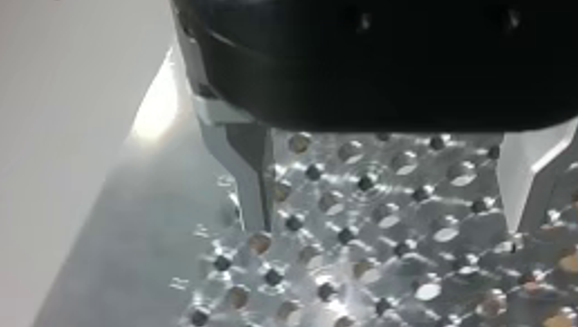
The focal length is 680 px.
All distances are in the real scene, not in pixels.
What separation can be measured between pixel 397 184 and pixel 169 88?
0.345 feet

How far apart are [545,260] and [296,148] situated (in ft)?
0.310

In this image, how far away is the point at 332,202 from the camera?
231 mm

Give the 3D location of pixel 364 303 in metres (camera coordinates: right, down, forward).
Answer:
(0.024, 0.044, 0.211)

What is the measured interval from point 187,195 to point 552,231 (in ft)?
0.417

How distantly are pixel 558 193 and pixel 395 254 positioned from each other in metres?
0.054

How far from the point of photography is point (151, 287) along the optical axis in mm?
238

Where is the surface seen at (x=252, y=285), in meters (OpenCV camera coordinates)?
(-0.012, 0.041, 0.226)

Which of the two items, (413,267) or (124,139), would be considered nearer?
(413,267)

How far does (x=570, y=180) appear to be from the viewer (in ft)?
0.680

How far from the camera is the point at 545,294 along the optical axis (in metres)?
0.194

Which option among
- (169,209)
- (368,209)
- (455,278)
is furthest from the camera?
(169,209)

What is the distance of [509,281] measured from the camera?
199mm

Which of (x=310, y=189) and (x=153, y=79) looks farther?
(x=153, y=79)

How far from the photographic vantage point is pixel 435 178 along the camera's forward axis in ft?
0.731

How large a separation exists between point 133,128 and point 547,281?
16.6 cm

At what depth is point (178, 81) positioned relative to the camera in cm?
27.8

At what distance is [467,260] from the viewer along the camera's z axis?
20.7 cm

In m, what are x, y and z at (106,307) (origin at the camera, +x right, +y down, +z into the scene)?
(-0.063, 0.050, 0.240)

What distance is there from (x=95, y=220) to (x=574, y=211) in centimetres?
16.9

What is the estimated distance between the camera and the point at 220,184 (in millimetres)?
248

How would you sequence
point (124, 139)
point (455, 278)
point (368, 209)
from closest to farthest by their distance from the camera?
point (455, 278) < point (368, 209) < point (124, 139)
